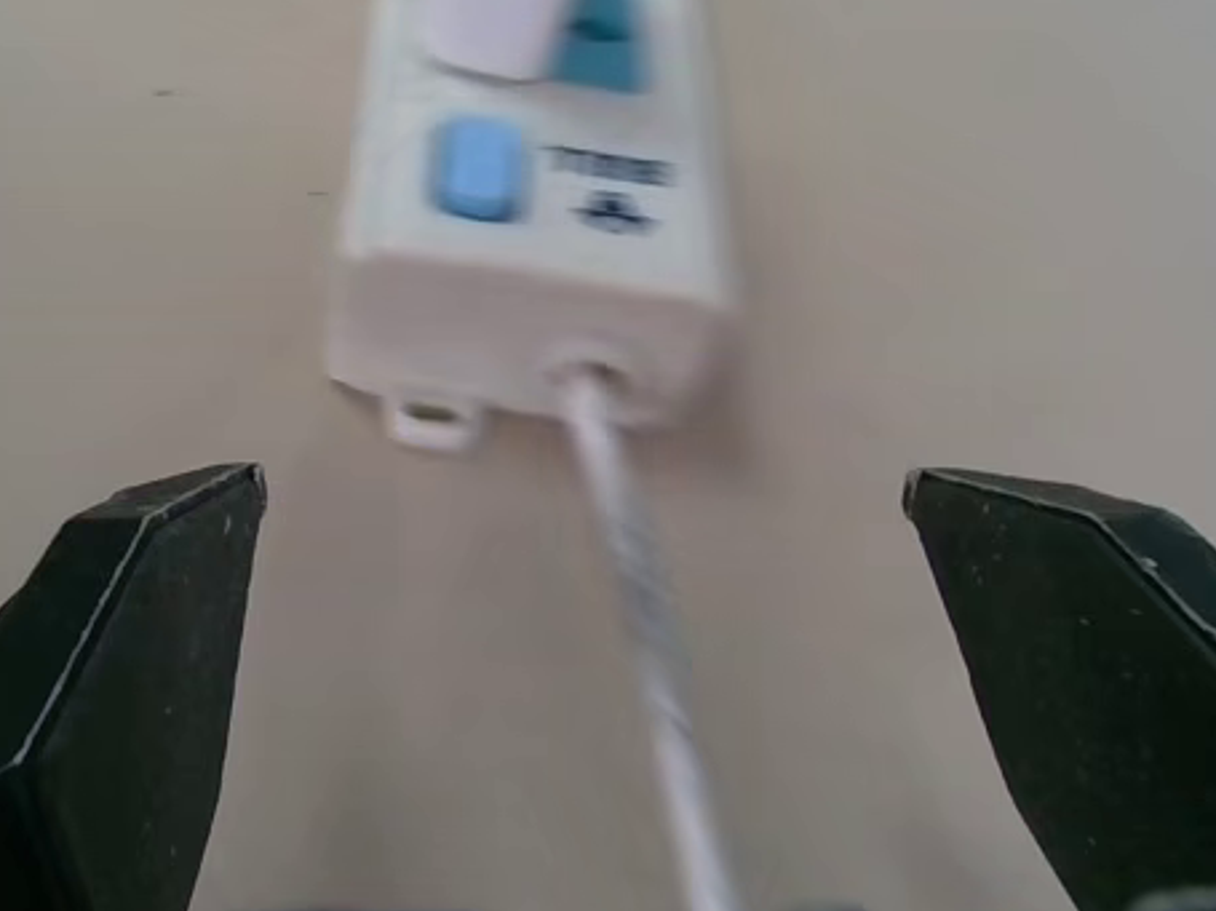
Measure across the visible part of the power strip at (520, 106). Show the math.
Physical span ≈ 6.0 cm
Edges: (365, 95), (711, 120)
Span in the image = √((711 − 365)² + (120 − 95)²) = 347 px
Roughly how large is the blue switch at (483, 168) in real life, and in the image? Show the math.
Physical span ≈ 1.5 cm
Edges: (431, 168), (527, 168)
Span in the image = 527 − 431 = 96 px
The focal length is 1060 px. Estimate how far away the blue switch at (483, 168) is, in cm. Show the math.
Distance from the camera = focal length × physical span / span in the image = 1060 × 1.5 / 96 = 16.6 cm
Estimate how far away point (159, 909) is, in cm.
7.2
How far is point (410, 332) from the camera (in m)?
0.163
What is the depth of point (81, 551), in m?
0.072
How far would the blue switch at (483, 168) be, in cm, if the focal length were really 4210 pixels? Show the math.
Distance from the camera = focal length × physical span / span in the image = 4210 × 1.5 / 96 = 65.8 cm
